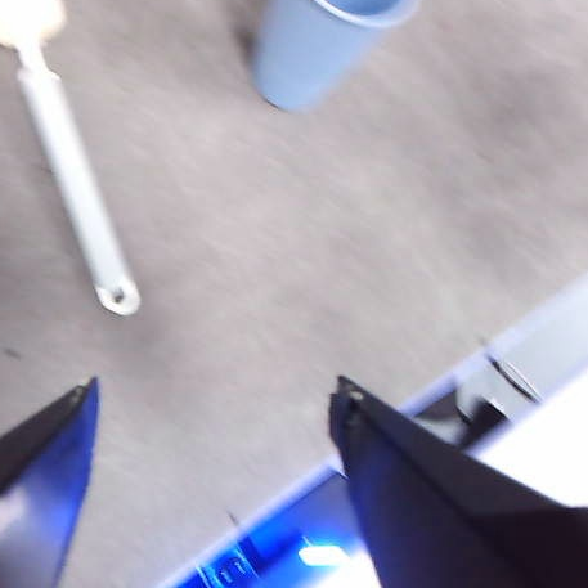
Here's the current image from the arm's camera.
If I poke the left side of the cup near (328, 28), as seen in the image, does it move closer to the brush near (67, 151)? -> no
If you covered the left half of this photo with your hand, would most of the brush near (67, 151) still be visible? -> no
Fill the blank with left or right so the sentence is correct for the camera view: 'The gripper is not to the ___ of the cup near (328, 28).' -> right
